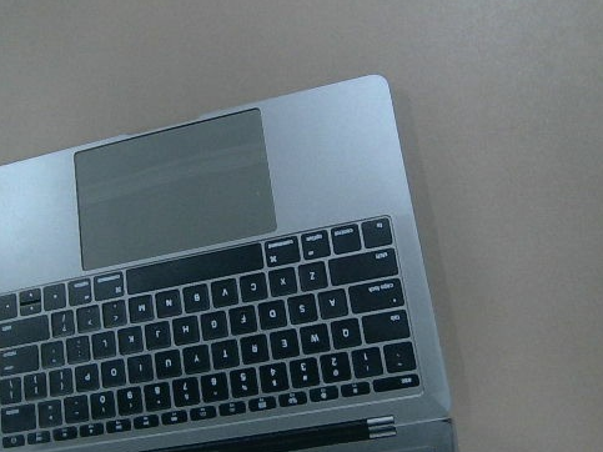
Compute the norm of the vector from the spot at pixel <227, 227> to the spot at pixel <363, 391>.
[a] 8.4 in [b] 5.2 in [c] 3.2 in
b

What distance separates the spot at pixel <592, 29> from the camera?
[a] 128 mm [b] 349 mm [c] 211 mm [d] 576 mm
b

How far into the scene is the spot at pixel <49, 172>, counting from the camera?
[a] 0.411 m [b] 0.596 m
a

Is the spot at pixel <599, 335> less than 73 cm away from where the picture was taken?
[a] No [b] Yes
b

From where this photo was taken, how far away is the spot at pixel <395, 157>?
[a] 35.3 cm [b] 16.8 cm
a

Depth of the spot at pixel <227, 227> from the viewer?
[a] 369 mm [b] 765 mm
a

